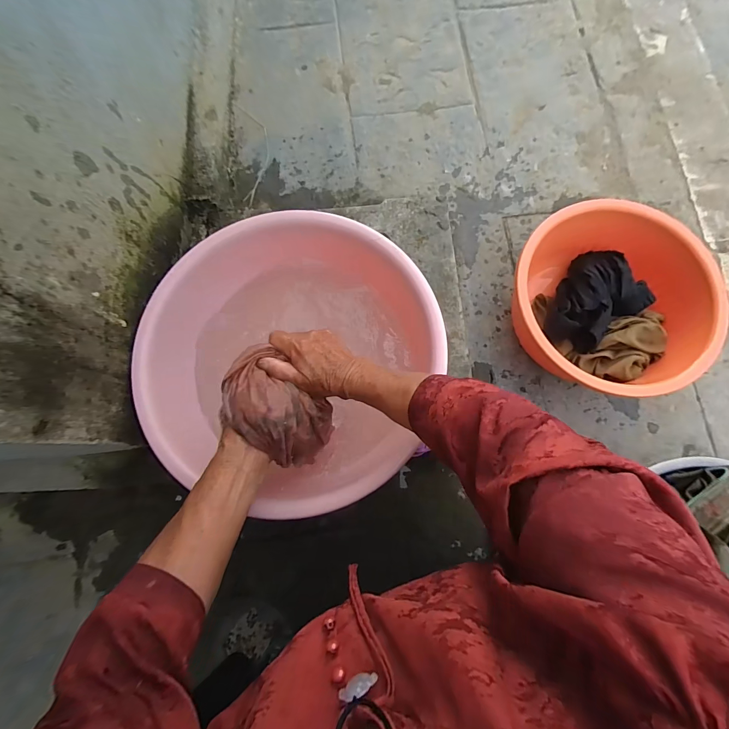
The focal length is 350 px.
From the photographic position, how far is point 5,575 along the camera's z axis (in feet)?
2.240

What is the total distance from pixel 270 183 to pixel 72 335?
556mm

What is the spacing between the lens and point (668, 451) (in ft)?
2.188

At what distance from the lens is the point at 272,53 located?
0.883 m

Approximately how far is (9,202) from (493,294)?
0.739 m

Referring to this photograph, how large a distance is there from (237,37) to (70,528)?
3.947ft

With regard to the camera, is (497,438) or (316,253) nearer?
(497,438)

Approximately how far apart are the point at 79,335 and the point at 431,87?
0.926 m

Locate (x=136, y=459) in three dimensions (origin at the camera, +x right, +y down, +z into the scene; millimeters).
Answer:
(-400, 167, 614)

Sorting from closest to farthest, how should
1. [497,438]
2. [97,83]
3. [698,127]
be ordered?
[497,438] → [97,83] → [698,127]

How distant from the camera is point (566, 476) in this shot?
0.814 ft

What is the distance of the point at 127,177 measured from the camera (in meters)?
0.531

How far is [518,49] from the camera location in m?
0.890

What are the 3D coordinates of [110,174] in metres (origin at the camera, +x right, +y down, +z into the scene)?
(-0.359, -0.268, 0.495)

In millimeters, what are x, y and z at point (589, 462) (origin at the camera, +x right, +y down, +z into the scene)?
(158, 69, 246)

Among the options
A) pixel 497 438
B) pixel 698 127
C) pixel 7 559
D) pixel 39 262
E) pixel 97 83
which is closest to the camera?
pixel 497 438

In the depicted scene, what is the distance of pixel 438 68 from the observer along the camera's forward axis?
873 mm

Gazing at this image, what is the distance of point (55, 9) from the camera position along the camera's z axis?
0.422 meters

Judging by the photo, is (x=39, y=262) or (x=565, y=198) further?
(x=565, y=198)

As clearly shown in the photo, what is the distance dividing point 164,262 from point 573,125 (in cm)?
95.8

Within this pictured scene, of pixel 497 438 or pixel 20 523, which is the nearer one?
pixel 497 438

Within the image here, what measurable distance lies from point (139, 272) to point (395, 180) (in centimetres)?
56.0

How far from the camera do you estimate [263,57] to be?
88.1cm
